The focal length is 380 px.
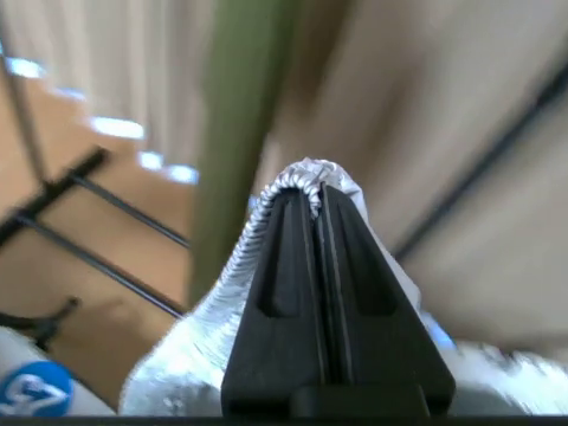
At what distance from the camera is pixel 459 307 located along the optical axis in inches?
36.23

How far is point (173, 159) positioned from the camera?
0.948 metres

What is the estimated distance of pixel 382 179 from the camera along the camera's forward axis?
0.744 m

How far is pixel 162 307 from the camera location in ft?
2.726

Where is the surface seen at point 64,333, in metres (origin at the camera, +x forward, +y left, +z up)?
(0.766, 0.438, -0.240)

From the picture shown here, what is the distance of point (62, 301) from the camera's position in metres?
0.796

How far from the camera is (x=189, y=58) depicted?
705mm

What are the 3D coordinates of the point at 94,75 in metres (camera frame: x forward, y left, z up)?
(0.834, 0.412, 0.299)

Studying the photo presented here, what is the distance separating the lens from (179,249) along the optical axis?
908 millimetres

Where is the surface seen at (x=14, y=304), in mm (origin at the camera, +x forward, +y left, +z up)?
(771, 542, -185)

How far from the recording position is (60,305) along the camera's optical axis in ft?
2.602

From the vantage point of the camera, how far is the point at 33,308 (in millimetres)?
776
